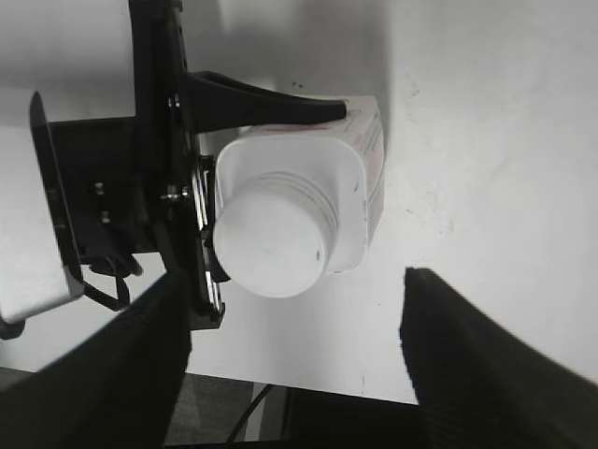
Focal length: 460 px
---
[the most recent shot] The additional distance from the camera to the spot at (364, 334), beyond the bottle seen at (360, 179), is 146 mm.
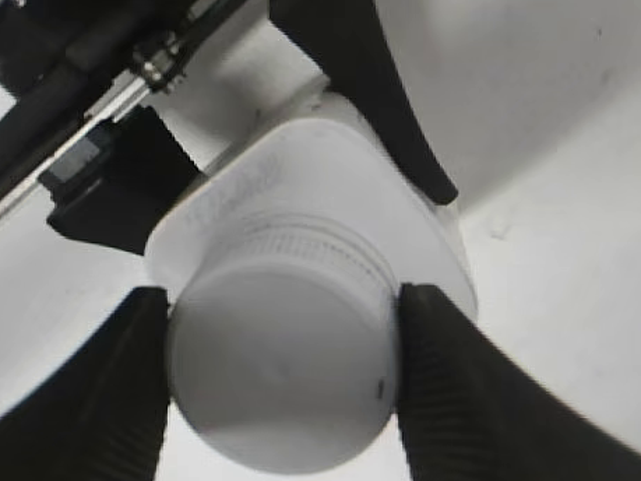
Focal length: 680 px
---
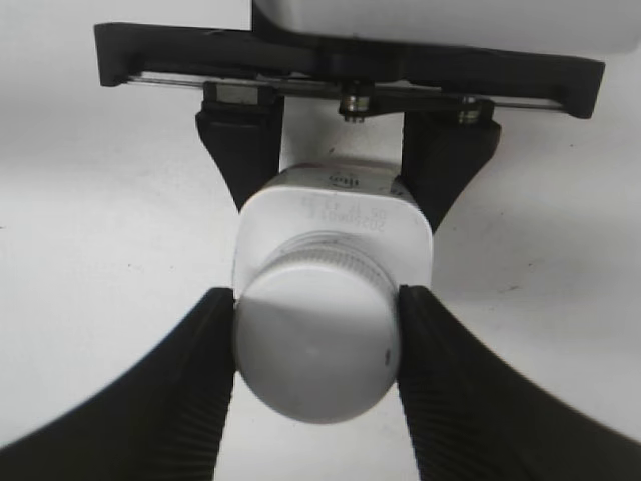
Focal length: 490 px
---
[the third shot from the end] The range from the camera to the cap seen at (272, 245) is 150 mm.
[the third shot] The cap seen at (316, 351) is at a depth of 109 mm.
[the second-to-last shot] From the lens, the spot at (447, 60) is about 211 mm away.
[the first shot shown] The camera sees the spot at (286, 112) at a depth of 201 mm.
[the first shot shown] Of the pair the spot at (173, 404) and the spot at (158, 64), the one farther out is the spot at (158, 64).
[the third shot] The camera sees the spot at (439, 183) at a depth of 163 mm.
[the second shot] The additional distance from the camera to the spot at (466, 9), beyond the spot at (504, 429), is 127 mm.
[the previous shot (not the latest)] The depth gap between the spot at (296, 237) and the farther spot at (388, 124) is 44 mm.
